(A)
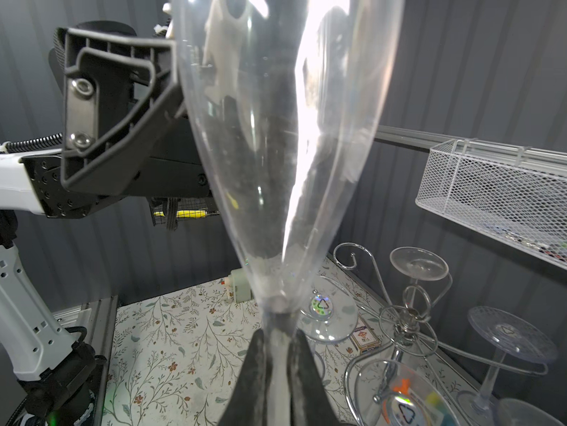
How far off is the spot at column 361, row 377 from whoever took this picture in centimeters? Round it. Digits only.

18

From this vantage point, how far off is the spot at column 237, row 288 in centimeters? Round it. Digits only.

69

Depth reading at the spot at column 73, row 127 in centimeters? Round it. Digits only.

10

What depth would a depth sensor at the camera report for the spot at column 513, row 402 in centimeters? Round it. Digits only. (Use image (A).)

20

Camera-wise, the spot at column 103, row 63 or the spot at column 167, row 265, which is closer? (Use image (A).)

spot at column 103, row 63

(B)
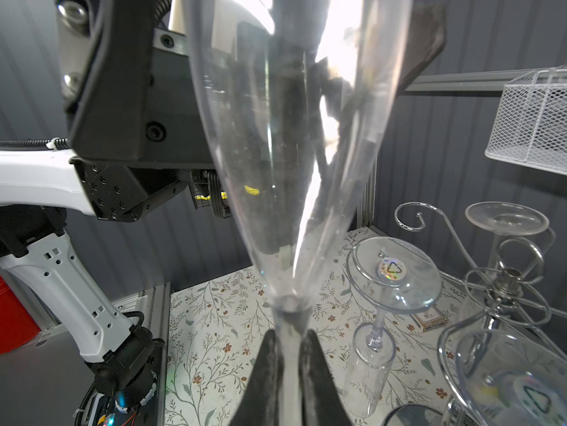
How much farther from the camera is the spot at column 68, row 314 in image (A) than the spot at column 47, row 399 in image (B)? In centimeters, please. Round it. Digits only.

15

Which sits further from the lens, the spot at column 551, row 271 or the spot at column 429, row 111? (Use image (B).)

spot at column 429, row 111

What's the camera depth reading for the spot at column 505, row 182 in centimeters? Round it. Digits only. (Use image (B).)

49

